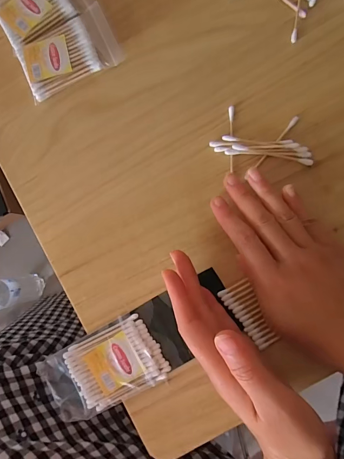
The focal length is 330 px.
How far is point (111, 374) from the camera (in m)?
0.288
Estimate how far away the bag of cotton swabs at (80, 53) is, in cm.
31.8
